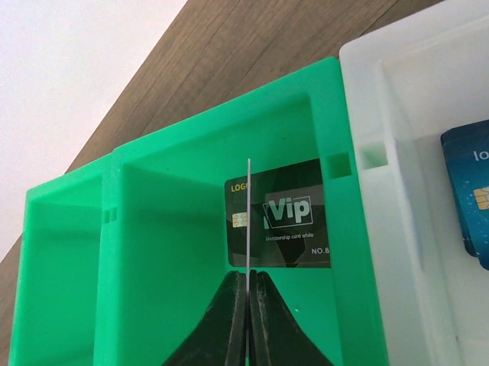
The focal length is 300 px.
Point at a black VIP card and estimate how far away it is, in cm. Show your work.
Pixel: (287, 220)
Edge pixels: (272, 169), (279, 266)
Span in the image = √((279 − 272)² + (266 − 169)²) = 97 px
Actual span ≈ 5.5 cm
Distance = focal length × actual span / span in the image = 300 × 5.5 / 97 = 17.0 cm
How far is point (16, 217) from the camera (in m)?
0.41
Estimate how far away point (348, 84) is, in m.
0.09
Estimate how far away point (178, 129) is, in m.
0.13
